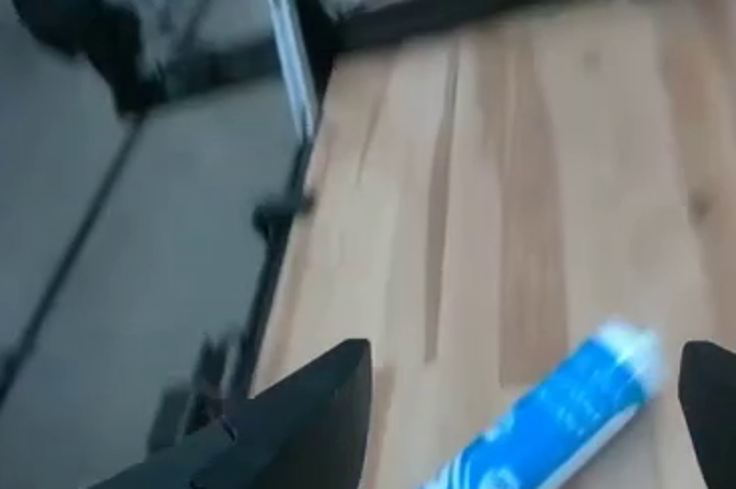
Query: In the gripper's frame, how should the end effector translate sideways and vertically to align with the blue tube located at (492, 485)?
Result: right: 0.2 cm / down: 16.6 cm
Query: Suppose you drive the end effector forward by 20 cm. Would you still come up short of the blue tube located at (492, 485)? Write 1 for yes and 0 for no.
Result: 0
